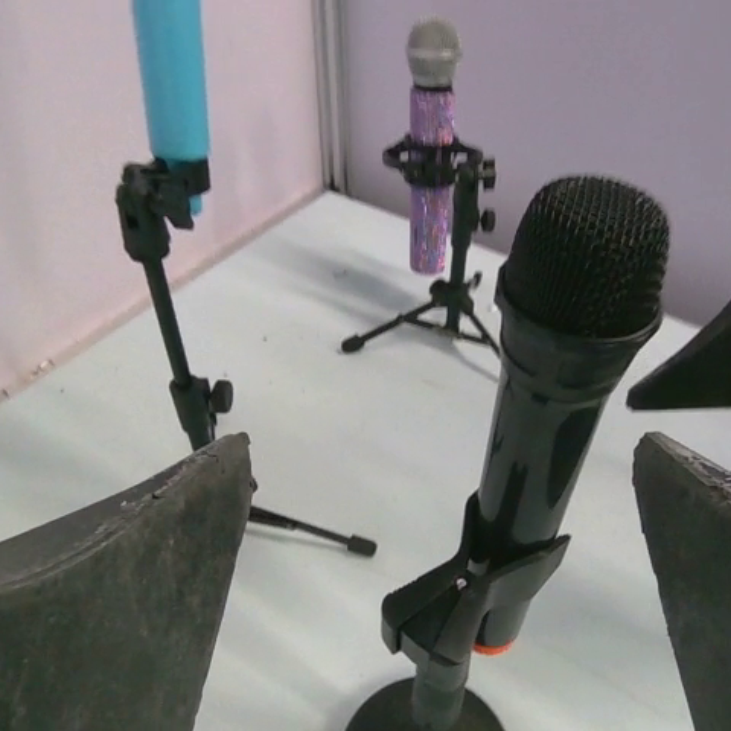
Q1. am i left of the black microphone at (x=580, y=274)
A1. Yes

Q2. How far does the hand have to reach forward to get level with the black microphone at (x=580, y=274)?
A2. 4.8 centimetres

